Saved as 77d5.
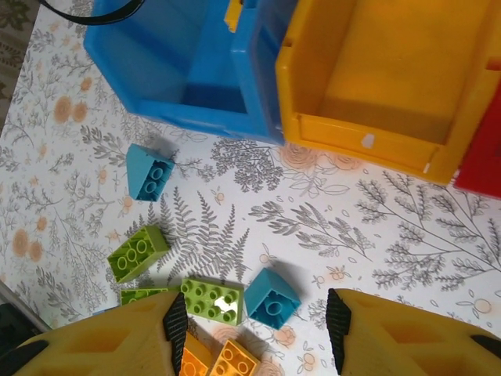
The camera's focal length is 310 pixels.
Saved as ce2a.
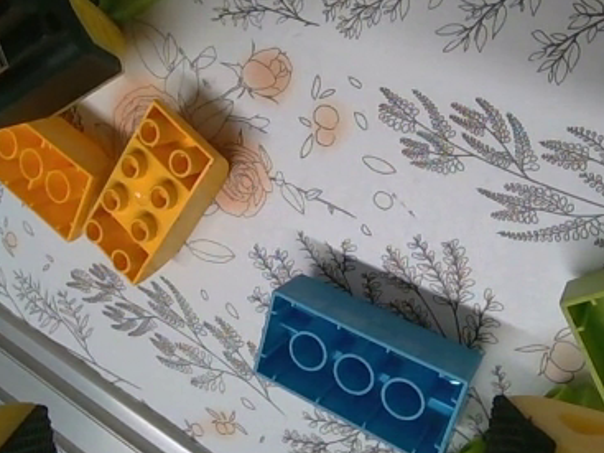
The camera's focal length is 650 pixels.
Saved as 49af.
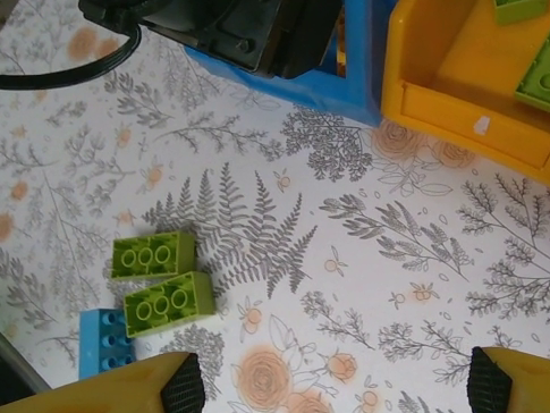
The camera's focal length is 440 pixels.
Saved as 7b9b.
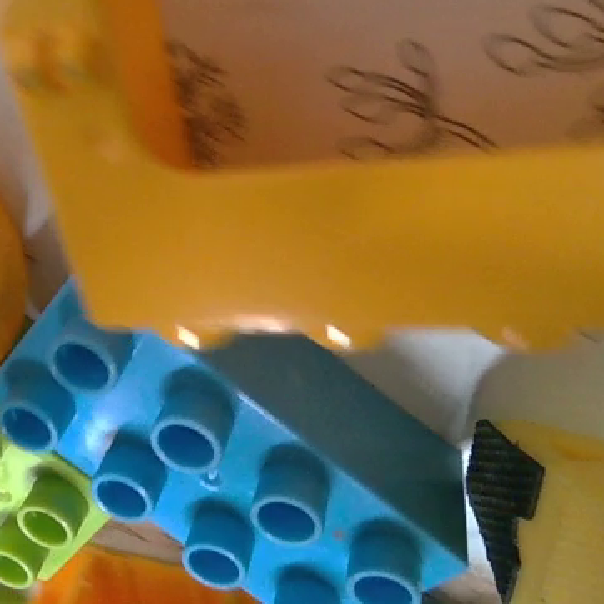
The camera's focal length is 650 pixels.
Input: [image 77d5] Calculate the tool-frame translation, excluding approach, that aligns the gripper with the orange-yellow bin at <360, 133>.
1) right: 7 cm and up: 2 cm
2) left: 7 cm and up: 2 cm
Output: 1
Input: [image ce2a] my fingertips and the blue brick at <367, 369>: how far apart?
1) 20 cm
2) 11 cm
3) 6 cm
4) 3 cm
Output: 2
